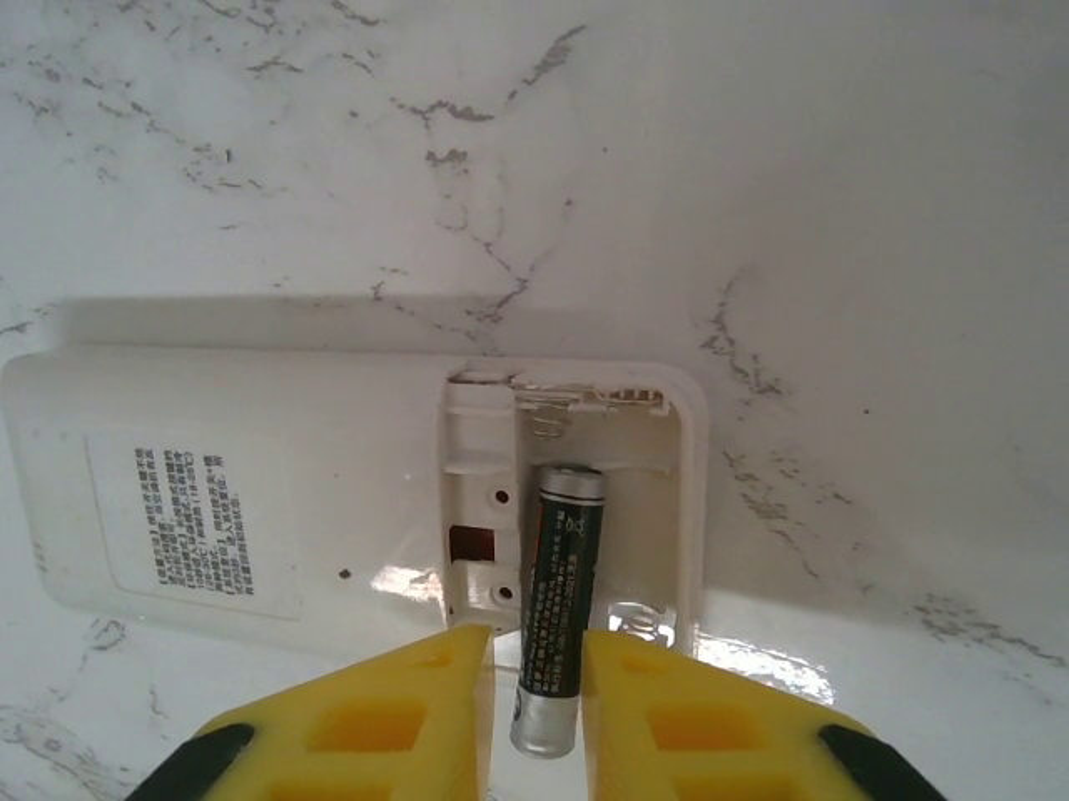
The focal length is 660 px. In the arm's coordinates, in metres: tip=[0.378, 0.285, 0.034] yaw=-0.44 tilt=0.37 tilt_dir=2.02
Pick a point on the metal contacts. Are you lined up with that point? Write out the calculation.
Metal contacts: at (577, 397)
Where the gripper would land: (547, 641)
Error right in the picture ≈ 0.004 m
Error up in the picture ≈ 0.036 m
Picture right, in the arm's axes = (cos(yaw), sin(yaw)) = (cos(-0.44), sin(-0.44)) = (0.905, -0.426)
Picture up, in the arm's axes = (-sin(yaw), cos(yaw)) = (0.426, 0.905)
Move = error right × picture right + error up × picture up = 0.004 × (0.905, -0.426) + 0.036 × (0.426, 0.905) = (0.019, 0.031) m
Goal = tip + move = (0.378, 0.285) + (0.019, 0.031) = (0.397, 0.316) m
Distance to move = √(0.019² + 0.031²) = 0.036 m
Lined up (within 0.02 m)? 0.036 ≥ 0.02, so no
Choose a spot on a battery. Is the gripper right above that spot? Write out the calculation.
Battery: at (557, 576)
Where the gripper would land: (547, 641)
Error right in the picture ≈ 0.001 m
Error up in the picture ≈ 0.009 m
Picture right, in the arm's axes = (cos(yaw), sin(yaw)) = (cos(-0.44), sin(-0.44)) = (0.905, -0.426)
Picture up, in the arm's axes = (-sin(yaw), cos(yaw)) = (0.426, 0.905)
Move = error right × picture right + error up × picture up = 0.001 × (0.905, -0.426) + 0.009 × (0.426, 0.905) = (0.005, 0.008) m
Goal = tip + move = (0.378, 0.285) + (0.005, 0.008) = (0.383, 0.293) m
Distance to move = √(0.005² + 0.008²) = 0.009 m
Lined up (within 0.02 m)? 0.009 < 0.02, so yes
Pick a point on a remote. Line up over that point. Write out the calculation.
Remote: at (251, 501)
Where the gripper would land: (547, 641)
Error right in the picture ≈ -0.049 m
Error up in the picture ≈ 0.018 m
Picture right, in the arm's axes = (cos(yaw), sin(yaw)) = (cos(-0.44), sin(-0.44)) = (0.905, -0.426)
Picture up, in the arm's axes = (-sin(yaw), cos(yaw)) = (0.426, 0.905)
Move = error right × picture right + error up × picture up = -0.049 × (0.905, -0.426) + 0.018 × (0.426, 0.905) = (-0.037, 0.037) m
Goal = tip + move = (0.378, 0.285) + (-0.037, 0.037) = (0.341, 0.322) m
Distance to move = √((-0.037)² + 0.037²) = 0.052 m
Lined up before the move (within 0.02 m)? 0.052 ≥ 0.02, so no
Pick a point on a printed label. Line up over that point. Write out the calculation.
Printed label: at (192, 518)
Where the gripper would land: (547, 641)
Error right in the picture ≈ -0.061 m
Error up in the picture ≈ 0.013 m
Picture right, in the arm's axes = (cos(yaw), sin(yaw)) = (cos(-0.44), sin(-0.44)) = (0.905, -0.426)
Picture up, in the arm's axes = (-sin(yaw), cos(yaw)) = (0.426, 0.905)
Move = error right × picture right + error up × picture up = -0.061 × (0.905, -0.426) + 0.013 × (0.426, 0.905) = (-0.050, 0.038) m
Goal = tip + move = (0.378, 0.285) + (-0.050, 0.038) = (0.328, 0.323) m
Distance to move = √((-0.050)² + 0.038²) = 0.063 m
Lined up before the move (within 0.02 m)? 0.063 ≥ 0.02, so no
